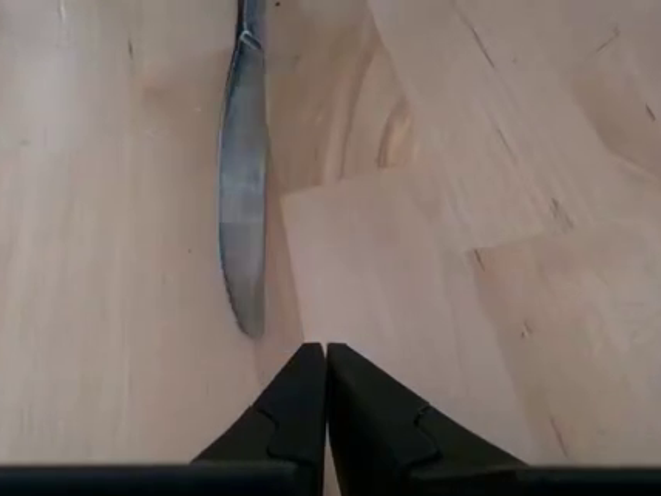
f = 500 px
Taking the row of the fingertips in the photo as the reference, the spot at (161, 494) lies below it.
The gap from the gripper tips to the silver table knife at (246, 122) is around 4.2in.
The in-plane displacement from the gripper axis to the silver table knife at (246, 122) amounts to 0.9in to the left and 1.9in up.
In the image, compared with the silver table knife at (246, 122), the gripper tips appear lower.
